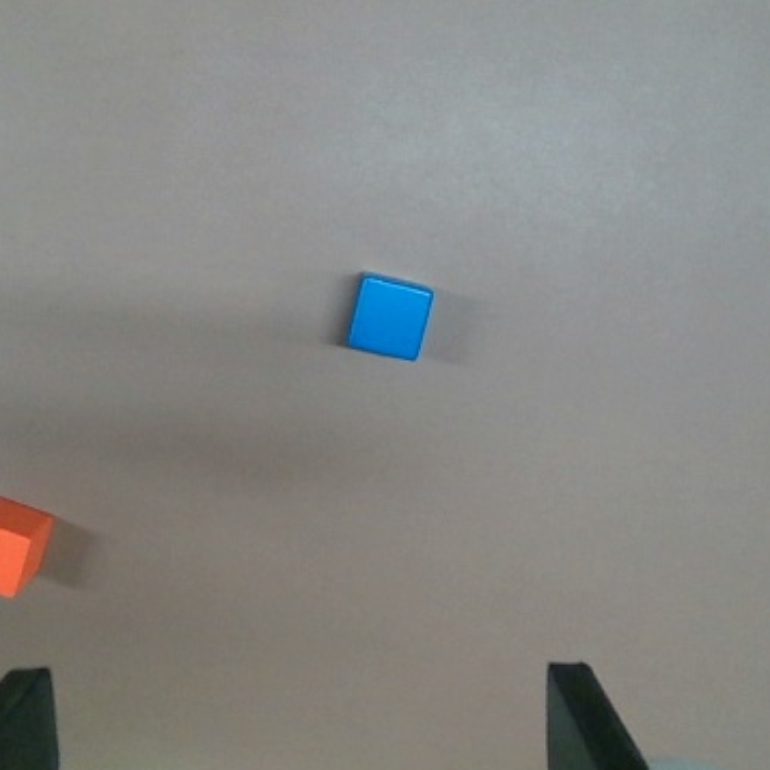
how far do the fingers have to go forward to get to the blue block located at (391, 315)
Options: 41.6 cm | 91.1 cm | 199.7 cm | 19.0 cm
41.6 cm
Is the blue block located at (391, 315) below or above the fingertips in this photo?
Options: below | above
above
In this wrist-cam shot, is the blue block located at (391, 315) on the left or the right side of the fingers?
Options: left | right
right
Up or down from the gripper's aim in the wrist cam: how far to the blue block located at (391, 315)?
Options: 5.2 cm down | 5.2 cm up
5.2 cm up
